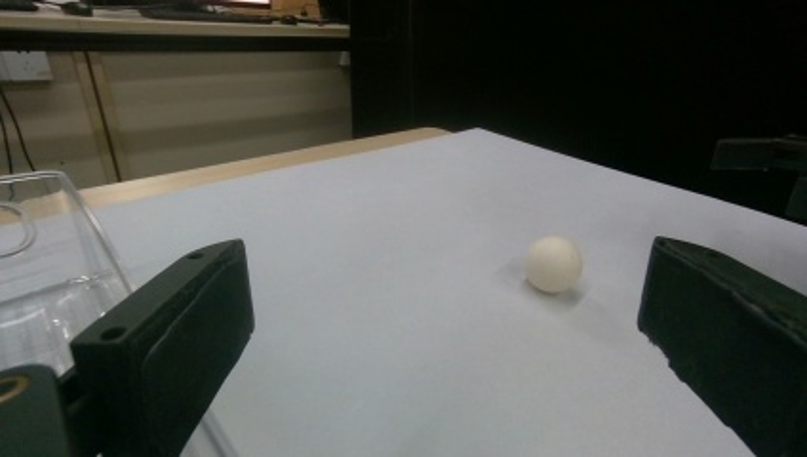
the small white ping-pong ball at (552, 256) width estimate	3.6 centimetres
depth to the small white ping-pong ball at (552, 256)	27.8 centimetres
